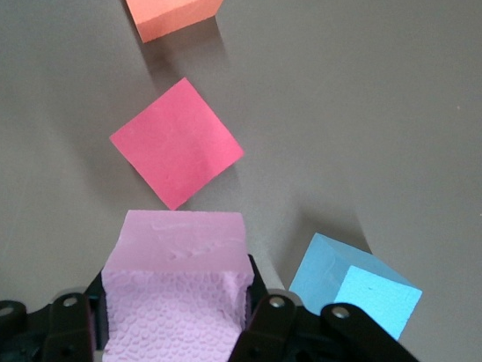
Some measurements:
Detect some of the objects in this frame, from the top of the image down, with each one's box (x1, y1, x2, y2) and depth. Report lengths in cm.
- pink square block: [110, 78, 244, 210], 21.0 cm
- blue foam block: [289, 233, 422, 339], 25.1 cm

